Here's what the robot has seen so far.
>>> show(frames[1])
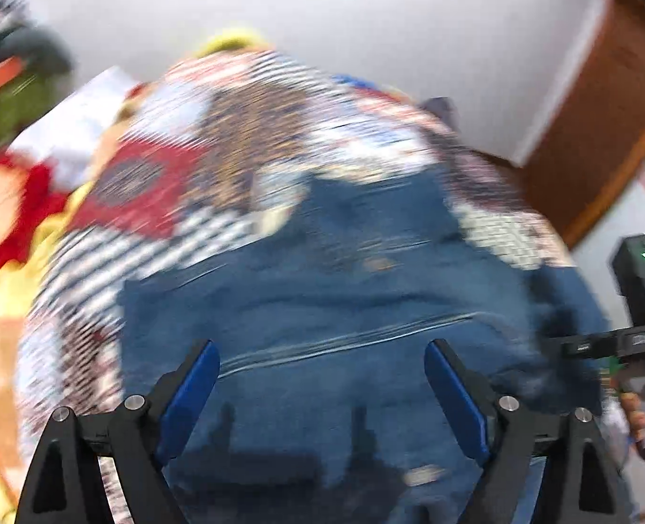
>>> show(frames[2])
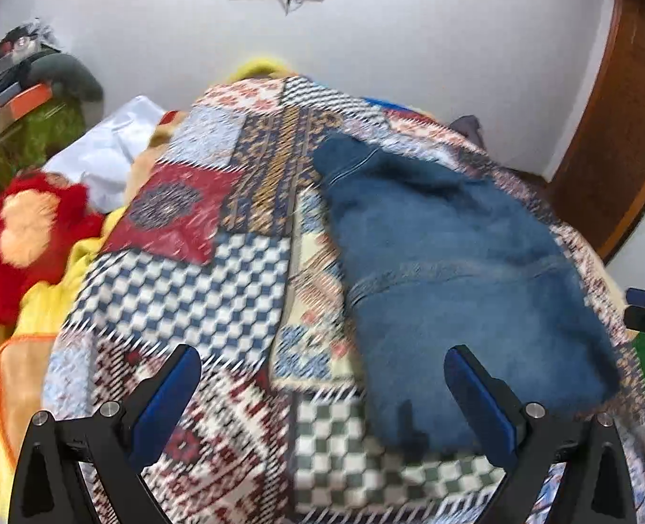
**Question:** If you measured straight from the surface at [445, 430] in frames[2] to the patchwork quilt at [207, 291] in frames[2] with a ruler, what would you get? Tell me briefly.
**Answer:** Approximately 25.4 centimeters.

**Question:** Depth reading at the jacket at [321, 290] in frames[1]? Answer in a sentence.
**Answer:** I'd say 27.3 centimeters.

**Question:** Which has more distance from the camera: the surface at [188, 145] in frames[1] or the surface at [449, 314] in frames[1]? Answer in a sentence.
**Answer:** The surface at [188, 145] in frames[1] is the farther one.

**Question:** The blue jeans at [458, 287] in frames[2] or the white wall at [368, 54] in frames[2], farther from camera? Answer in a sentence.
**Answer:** The white wall sits farther back.

